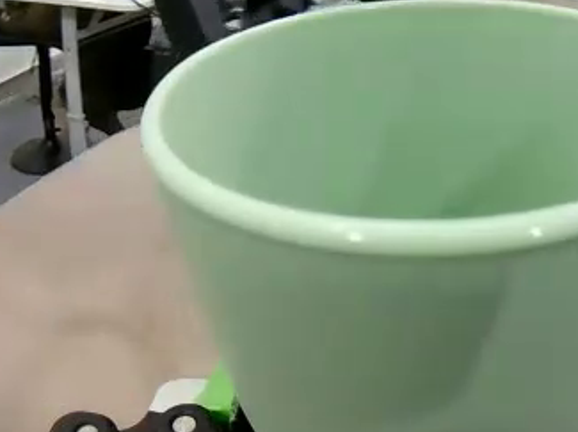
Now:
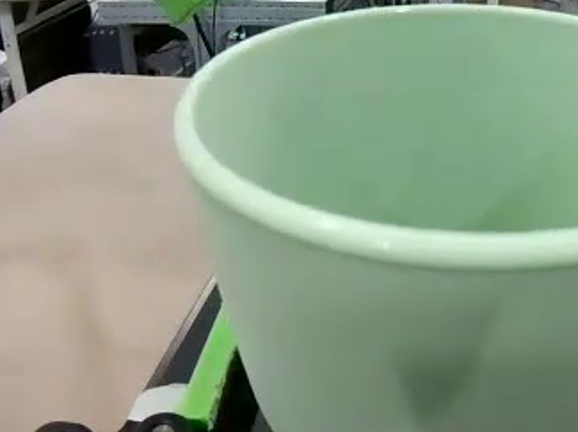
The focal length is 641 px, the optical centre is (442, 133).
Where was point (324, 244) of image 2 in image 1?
on the gripper
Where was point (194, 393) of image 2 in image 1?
on the gripper
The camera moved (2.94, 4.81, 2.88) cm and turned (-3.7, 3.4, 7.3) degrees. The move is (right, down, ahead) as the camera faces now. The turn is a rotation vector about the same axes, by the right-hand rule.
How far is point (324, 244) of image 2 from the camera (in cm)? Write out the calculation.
Match in image 1: it moves with the camera, so can't triangulate
Depth by eye ≈ 5.7 cm
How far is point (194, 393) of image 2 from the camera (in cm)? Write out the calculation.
Match in image 1: it moves with the camera, so can't triangulate
Depth by eye ≈ 9.7 cm
